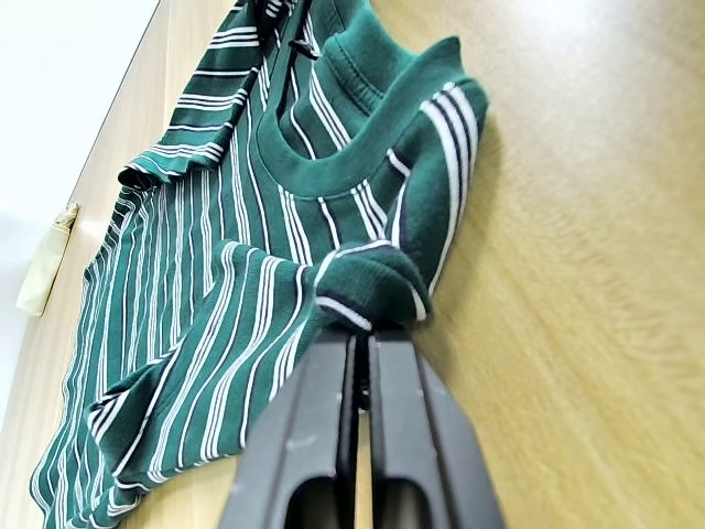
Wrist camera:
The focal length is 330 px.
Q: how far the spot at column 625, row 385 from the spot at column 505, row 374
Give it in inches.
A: 0.9 inches
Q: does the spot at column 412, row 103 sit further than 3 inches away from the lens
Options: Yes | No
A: Yes
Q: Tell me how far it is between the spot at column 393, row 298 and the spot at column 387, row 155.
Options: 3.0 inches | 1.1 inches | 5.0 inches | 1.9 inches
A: 1.9 inches
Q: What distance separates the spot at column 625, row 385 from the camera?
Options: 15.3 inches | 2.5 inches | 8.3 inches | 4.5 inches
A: 2.5 inches
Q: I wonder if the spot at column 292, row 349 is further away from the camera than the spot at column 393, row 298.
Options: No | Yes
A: Yes
